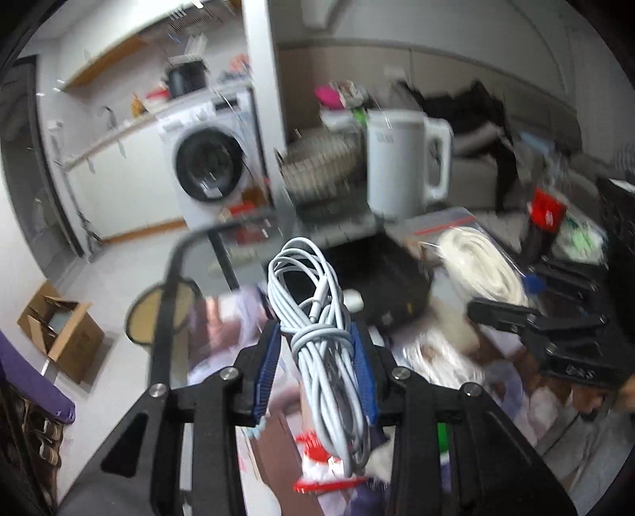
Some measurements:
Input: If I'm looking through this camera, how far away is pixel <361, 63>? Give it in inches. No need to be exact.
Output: 54 in from the camera.
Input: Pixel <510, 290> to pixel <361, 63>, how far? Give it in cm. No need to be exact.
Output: That's roughly 199 cm.
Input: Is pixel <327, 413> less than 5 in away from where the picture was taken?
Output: Yes
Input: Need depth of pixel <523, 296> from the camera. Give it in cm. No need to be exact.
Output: Pixel <523, 296> sits about 13 cm away.
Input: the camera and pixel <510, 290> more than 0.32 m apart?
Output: No
